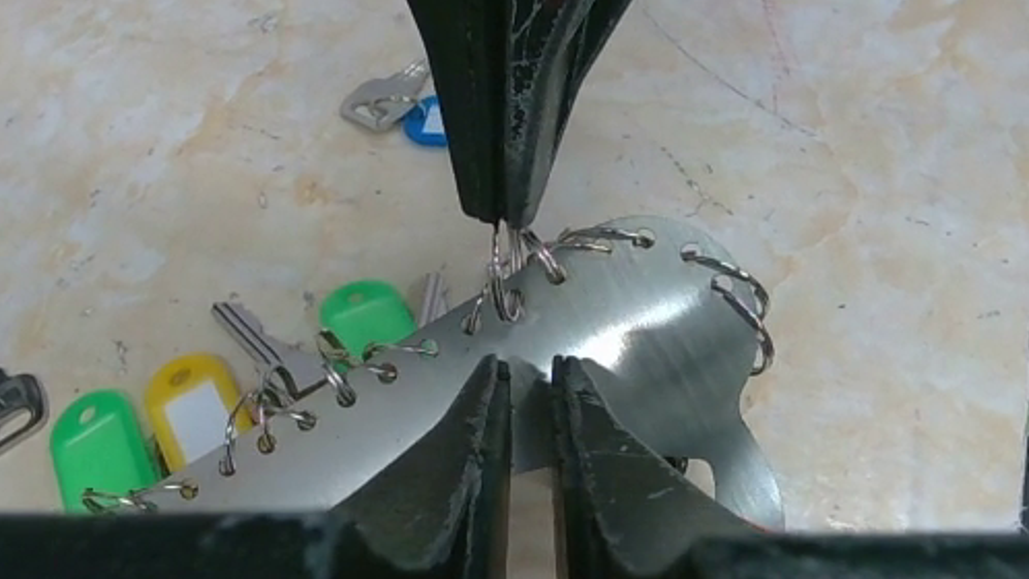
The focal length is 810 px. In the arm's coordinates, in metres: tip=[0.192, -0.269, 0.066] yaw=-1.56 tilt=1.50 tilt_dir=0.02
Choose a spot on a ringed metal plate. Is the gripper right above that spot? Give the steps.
Ringed metal plate: pixel (637, 309)
Going straight down, the gripper lands at: (536, 391)
Gap right in the picture ≈ 0.020 m
Gap up in the picture ≈ 0.014 m
Picture right, in the arm's axes = (cos(yaw), sin(yaw)) = (cos(-1.56), sin(-1.56)) = (0.011, -1.000)
Picture up, in the arm's axes = (-sin(yaw), cos(yaw)) = (1.000, 0.011)
Move = gap right × picture right + gap up × picture up = 0.020 × (0.011, -1.000) + 0.014 × (1.000, 0.011) = (0.014, -0.020) m
Target = tip + move = (0.192, -0.269) + (0.014, -0.020) = (0.206, -0.289) m
Distance to move = √(0.014² + (-0.020)²) = 0.024 m
Lined up (within 0.02 m)? 0.024 ≥ 0.02, so no
